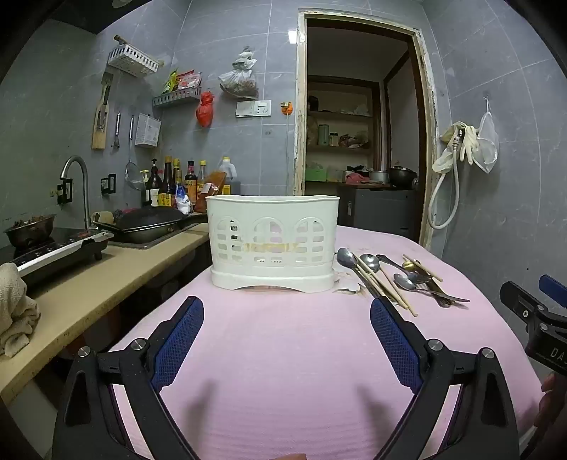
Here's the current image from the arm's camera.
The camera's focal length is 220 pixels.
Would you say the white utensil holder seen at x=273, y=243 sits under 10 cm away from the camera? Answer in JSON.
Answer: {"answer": false}
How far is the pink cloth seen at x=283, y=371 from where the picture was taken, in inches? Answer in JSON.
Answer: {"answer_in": 6.1}
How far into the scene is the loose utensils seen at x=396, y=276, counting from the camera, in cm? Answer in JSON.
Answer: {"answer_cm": 31.7}
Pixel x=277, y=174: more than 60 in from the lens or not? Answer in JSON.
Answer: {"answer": false}
